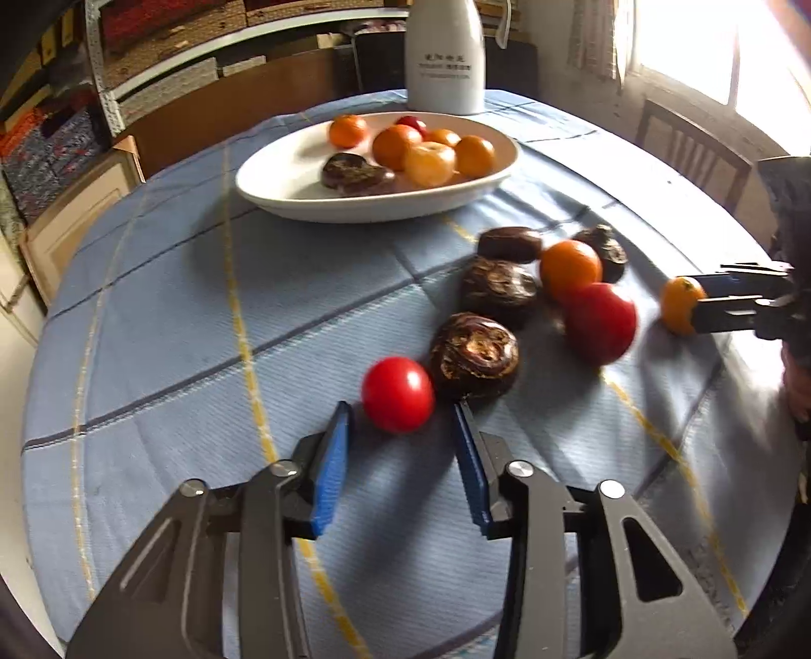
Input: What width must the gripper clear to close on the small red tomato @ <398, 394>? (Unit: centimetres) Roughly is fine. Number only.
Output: 3
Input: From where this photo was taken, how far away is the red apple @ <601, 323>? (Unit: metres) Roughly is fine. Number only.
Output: 0.12
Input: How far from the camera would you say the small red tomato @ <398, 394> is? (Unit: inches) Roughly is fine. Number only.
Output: 4
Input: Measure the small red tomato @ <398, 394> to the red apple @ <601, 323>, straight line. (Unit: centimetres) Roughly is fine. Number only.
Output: 9
